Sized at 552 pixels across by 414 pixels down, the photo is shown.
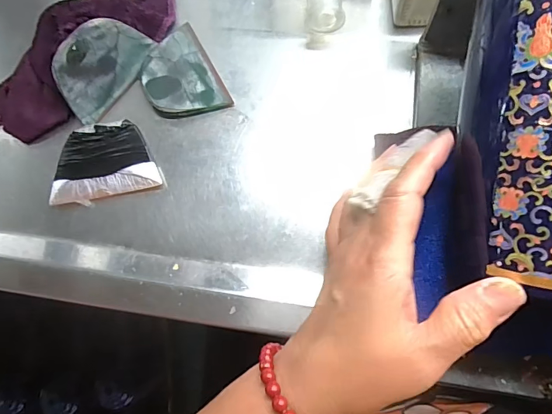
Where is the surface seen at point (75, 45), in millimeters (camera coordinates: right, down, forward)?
(-157, -127, 325)

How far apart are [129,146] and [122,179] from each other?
0.089 ft

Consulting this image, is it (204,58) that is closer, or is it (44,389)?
(204,58)

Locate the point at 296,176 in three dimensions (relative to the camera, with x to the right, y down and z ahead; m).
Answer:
(0.015, -0.024, 0.320)

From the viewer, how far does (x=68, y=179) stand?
12.61 inches

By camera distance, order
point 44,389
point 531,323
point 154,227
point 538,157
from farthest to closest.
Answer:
1. point 44,389
2. point 154,227
3. point 531,323
4. point 538,157

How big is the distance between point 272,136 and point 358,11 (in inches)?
5.14

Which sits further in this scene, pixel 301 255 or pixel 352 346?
pixel 301 255

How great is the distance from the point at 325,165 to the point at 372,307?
15.0 centimetres

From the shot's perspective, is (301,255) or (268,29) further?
(268,29)

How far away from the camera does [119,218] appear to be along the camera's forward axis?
32.1 cm

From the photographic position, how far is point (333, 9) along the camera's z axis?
1.015 feet

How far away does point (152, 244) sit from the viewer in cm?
31.3

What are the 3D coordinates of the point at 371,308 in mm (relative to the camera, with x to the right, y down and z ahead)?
(44, 47, 193)

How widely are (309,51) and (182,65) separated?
4.12 inches

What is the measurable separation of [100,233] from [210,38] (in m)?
0.18

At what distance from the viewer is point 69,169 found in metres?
0.32

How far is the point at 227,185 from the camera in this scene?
32.0 centimetres

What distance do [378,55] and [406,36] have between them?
1.01 inches

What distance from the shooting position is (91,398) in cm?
73.7

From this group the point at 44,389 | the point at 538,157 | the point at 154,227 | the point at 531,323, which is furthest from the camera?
the point at 44,389

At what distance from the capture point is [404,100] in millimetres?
327

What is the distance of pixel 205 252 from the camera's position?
308 millimetres
